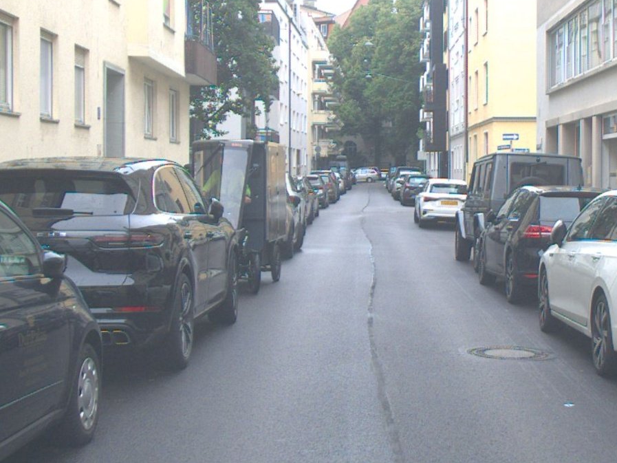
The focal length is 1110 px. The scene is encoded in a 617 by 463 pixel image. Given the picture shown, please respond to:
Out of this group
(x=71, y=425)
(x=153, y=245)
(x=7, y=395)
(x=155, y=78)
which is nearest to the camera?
(x=7, y=395)

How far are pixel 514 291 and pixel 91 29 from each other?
12.9m

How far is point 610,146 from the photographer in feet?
89.0

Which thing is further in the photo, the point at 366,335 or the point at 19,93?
the point at 19,93

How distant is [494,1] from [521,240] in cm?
3937

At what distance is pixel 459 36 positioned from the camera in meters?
68.7

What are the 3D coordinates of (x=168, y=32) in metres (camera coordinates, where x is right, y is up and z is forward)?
(-3.72, 5.06, 29.73)

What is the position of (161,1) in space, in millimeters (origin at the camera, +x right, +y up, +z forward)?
(-3761, 5647, 28658)

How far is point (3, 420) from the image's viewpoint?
16.2 feet

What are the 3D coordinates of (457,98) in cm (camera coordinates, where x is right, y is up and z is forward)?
(975, 834, 7208)

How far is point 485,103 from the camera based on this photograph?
181ft

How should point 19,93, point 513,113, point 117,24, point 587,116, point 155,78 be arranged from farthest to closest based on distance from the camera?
point 513,113 → point 155,78 → point 587,116 → point 117,24 → point 19,93

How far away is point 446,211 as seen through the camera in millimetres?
33193

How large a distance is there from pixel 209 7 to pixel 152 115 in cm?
855

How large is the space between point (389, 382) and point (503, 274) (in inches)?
291

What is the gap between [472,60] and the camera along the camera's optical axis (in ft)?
201

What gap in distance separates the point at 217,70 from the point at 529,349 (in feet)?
93.1

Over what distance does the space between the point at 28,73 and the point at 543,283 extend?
10745 millimetres

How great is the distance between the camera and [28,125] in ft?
62.5

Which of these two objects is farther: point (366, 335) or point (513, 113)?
point (513, 113)

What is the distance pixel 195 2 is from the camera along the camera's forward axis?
38292 mm

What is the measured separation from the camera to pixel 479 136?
5735cm

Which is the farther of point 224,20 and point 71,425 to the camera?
point 224,20
